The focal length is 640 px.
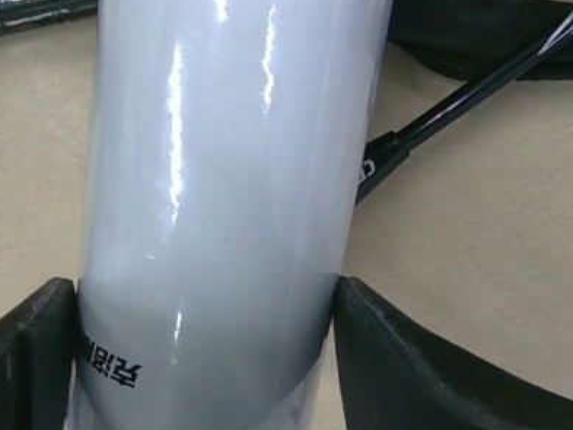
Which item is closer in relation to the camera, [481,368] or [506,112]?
[481,368]

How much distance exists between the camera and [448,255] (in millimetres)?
212

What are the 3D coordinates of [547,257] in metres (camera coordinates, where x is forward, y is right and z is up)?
(0.209, 0.081, -0.013)

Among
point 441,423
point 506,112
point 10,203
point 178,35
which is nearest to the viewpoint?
point 441,423

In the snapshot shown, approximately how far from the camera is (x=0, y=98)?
8.55 inches

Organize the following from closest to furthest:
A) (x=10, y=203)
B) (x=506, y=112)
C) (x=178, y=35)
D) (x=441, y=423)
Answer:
1. (x=441, y=423)
2. (x=178, y=35)
3. (x=506, y=112)
4. (x=10, y=203)

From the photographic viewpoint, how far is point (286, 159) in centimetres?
11.8

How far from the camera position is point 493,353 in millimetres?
218

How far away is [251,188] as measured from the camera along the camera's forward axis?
0.12 metres

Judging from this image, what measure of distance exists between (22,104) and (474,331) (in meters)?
0.17

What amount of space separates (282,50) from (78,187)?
0.13 m

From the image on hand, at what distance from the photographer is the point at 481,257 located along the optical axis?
211 mm

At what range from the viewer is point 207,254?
0.12 m

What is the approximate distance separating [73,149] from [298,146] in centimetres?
12.6

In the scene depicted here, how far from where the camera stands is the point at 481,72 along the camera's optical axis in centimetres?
18.1

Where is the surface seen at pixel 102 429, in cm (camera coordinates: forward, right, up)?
(12.8, -3.8, -4.5)

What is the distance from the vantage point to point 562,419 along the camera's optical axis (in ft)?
0.23

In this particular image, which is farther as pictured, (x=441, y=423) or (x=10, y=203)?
(x=10, y=203)

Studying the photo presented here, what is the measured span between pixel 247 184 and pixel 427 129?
0.269ft

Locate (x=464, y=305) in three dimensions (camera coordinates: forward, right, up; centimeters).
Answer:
(21.5, 5.7, -3.0)

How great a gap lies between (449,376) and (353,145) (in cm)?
5.5

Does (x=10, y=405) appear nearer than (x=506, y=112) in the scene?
Yes

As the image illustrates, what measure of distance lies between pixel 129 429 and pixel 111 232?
0.04 metres
